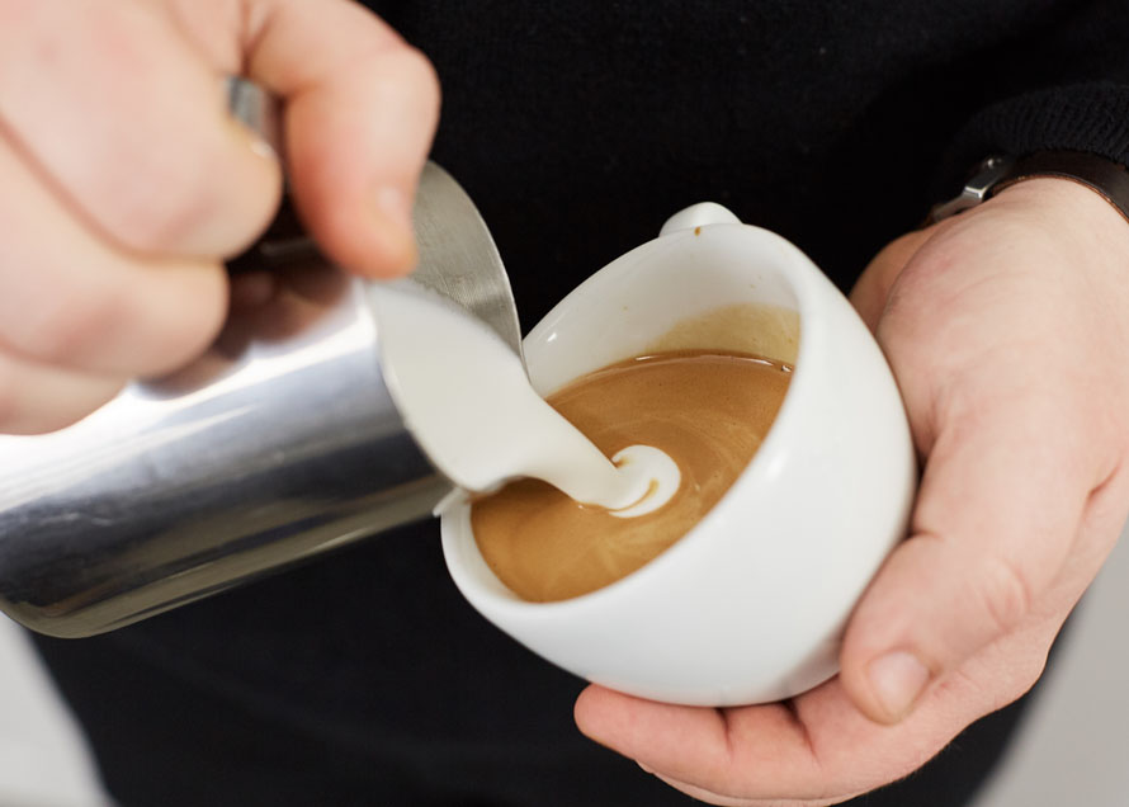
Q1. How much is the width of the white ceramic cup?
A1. 9.3 centimetres

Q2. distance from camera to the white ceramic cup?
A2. 28.2 centimetres

